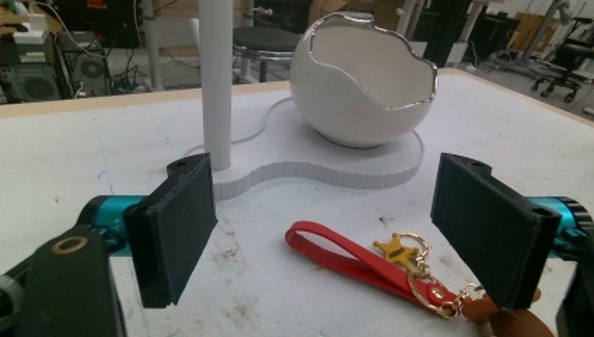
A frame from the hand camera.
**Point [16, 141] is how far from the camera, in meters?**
0.252 m

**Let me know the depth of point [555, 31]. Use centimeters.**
373.4 cm

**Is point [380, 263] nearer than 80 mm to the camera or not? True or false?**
false

